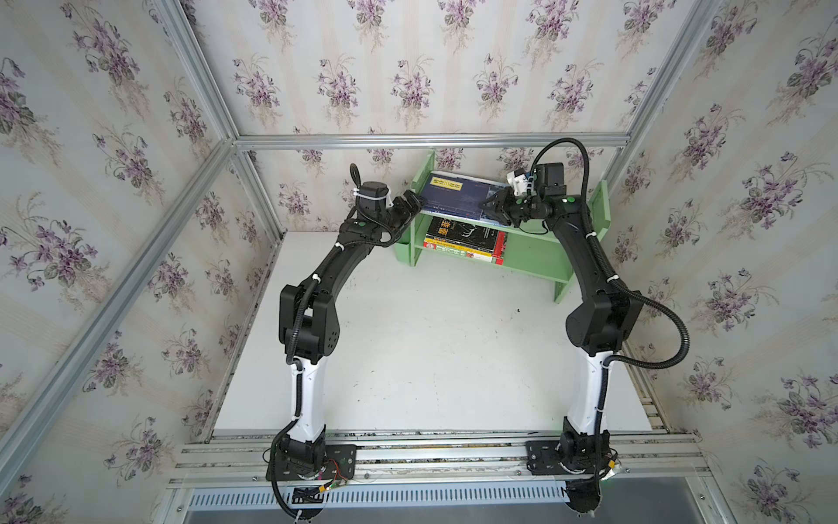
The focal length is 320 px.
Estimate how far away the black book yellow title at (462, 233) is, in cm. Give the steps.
True span ≈ 21.7 cm
Opposite edges: (427, 226), (497, 240)
Span in the image = √((497 − 427)² + (240 − 226)²) = 71 px
Distance = focal length × true span ÷ span in the image = 320 × 21.7 ÷ 71 = 97.8 cm
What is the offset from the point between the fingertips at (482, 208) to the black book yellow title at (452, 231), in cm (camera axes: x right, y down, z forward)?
-7.0, 5.3, 11.1
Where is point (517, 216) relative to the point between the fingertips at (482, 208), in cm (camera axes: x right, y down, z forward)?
7.0, 3.7, -9.5
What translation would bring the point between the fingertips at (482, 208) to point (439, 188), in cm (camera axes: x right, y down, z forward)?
-11.5, -6.8, 5.9
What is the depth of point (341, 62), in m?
0.87
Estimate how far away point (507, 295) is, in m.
1.06
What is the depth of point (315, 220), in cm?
123.6
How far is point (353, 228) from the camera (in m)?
0.70
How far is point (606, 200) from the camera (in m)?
0.82
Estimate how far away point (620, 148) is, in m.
1.01
